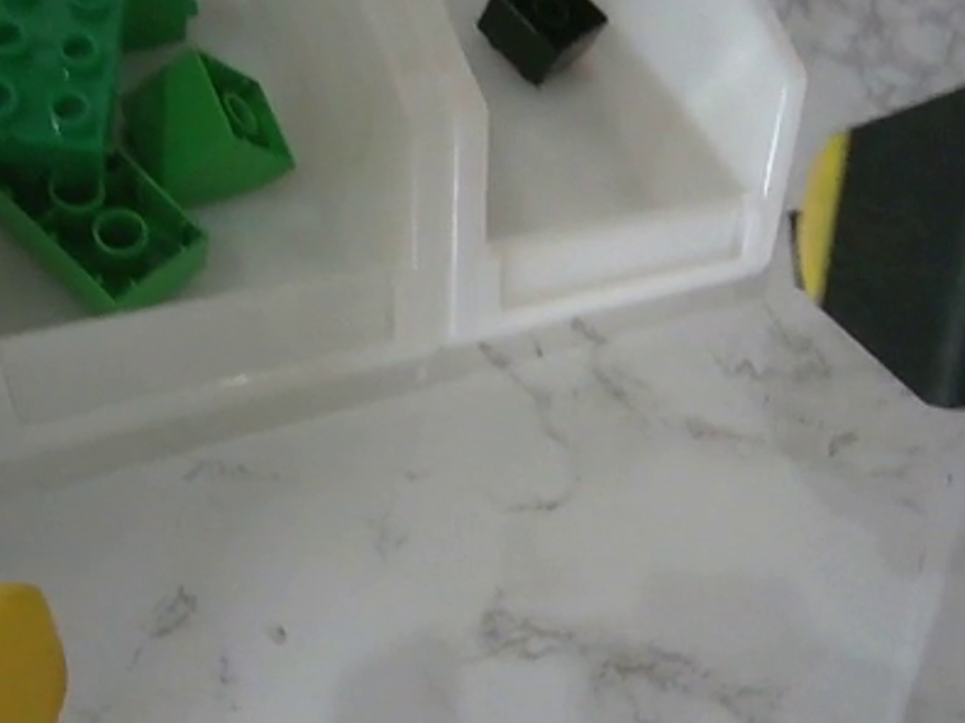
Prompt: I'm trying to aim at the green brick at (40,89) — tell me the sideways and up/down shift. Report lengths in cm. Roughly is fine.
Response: 12 centimetres left, then 1 centimetre up.

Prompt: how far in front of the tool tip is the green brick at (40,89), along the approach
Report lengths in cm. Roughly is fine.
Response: ~16 centimetres.

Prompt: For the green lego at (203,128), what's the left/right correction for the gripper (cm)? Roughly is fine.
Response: 9 centimetres left.

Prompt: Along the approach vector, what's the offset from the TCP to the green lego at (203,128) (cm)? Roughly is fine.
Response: ~18 centimetres.

